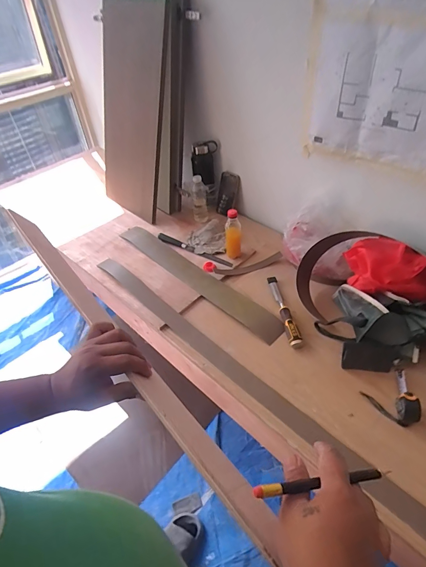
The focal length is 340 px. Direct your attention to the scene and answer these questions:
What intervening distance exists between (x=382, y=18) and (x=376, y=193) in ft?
1.332

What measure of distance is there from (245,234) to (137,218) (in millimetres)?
501

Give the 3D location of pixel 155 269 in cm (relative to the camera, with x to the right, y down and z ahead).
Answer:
(-20.4, -5.1, 122.4)

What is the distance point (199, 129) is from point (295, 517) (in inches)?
49.49

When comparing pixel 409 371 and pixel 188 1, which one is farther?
pixel 188 1

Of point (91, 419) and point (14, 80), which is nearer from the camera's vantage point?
point (91, 419)

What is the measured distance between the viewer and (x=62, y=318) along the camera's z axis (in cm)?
196.5

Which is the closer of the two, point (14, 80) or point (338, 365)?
point (338, 365)

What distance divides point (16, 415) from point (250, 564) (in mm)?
1053

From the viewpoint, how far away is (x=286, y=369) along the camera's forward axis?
895 millimetres

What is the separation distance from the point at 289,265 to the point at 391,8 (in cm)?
69.4

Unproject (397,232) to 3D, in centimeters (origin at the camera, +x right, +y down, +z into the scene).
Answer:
(54.0, -14.8, 100.4)

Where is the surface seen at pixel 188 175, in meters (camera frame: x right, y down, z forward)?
(-0.100, -0.444, 1.418)

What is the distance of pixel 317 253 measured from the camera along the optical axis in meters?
1.047

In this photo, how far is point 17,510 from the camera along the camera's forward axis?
0.247 m

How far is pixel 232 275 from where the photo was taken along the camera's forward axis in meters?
1.166

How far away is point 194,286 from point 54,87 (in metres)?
1.809

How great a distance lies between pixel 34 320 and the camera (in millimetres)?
2021

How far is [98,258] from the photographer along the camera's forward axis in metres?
1.326

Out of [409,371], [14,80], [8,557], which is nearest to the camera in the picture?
[8,557]

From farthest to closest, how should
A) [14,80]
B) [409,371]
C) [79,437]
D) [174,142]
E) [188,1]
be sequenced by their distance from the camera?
1. [14,80]
2. [79,437]
3. [174,142]
4. [188,1]
5. [409,371]

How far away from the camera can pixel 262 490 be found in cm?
30.8

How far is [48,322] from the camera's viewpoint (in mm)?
1997
